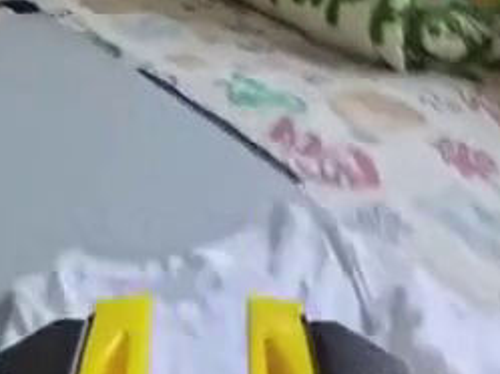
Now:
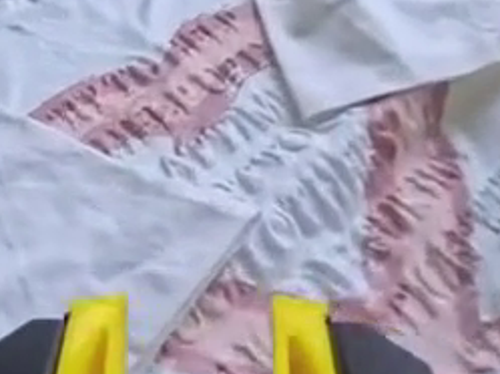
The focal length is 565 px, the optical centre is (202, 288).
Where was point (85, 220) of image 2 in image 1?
out of view
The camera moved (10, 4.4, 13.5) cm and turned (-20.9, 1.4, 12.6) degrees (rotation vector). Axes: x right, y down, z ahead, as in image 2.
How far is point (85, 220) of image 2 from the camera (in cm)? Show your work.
Same point in image 1: out of view, so can't triangulate
Depth by eye ≈ 30.5 cm
